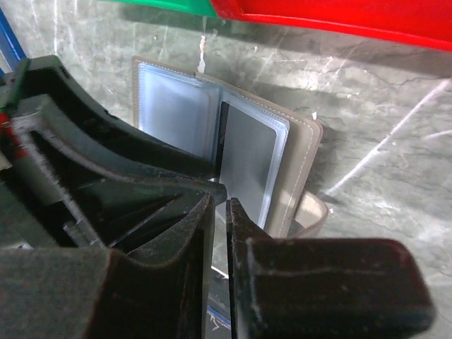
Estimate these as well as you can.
Is the card holder at (304, 162) left or right of the gripper, and by how much?
4.5 centimetres right.
Please estimate how far the card holder at (304, 162) lies ahead of the gripper tips along its pointing axis.
2.2 centimetres.
